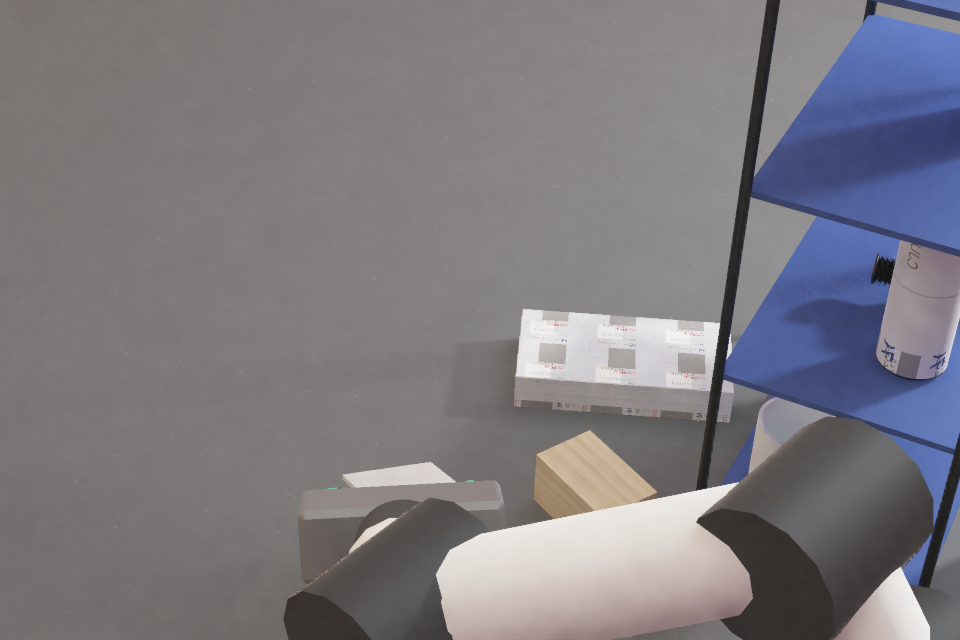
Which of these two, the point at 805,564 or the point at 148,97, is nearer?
the point at 805,564

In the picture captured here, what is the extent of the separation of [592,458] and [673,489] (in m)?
0.089

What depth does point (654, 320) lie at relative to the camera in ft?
4.905

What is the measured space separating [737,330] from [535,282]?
0.200m

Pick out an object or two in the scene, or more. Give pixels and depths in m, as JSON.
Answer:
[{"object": "can", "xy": [920, 313], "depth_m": 1.185}]

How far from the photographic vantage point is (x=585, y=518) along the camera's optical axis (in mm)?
963

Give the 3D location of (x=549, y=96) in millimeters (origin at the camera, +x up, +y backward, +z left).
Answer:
(255, -1880, -79)

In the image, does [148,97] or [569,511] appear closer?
[569,511]

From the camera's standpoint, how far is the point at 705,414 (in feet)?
4.709

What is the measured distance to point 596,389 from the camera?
4.687ft

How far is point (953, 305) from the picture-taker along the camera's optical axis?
1.183 meters

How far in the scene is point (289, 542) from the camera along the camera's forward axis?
1312 mm

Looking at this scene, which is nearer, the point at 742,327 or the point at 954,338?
the point at 954,338

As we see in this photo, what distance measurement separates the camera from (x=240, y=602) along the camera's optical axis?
1260 mm

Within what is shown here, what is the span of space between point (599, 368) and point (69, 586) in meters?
0.482

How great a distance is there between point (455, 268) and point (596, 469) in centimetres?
36.0

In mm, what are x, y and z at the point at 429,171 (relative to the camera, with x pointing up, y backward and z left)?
(158, -1748, 54)

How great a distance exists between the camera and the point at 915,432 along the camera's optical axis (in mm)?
1180
